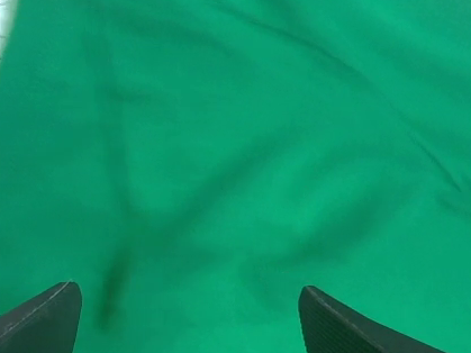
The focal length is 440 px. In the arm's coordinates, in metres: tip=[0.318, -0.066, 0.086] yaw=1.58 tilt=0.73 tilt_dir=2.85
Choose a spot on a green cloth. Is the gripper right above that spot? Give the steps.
Green cloth: at (197, 144)
Spot straight below the gripper: (152, 254)
Offset right in the picture ≈ 0.021 m
Offset up in the picture ≈ 0.052 m
Picture right, in the arm's axes = (cos(yaw), sin(yaw)) = (cos(1.58), sin(1.58)) = (-0.009, 1.000)
Picture up, in the arm's axes = (-sin(yaw), cos(yaw)) = (-1.000, -0.009)
Move = offset right × picture right + offset up × picture up = 0.021 × (-0.009, 1.000) + 0.052 × (-1.000, -0.009) = (-0.052, 0.021) m
Target = tip + move = (0.318, -0.066) + (-0.052, 0.021) = (0.266, -0.045) m
Distance to move = √((-0.052)² + 0.021²) = 0.056 m
Lined up (within 0.02 m)? 0.056 ≥ 0.02, so no
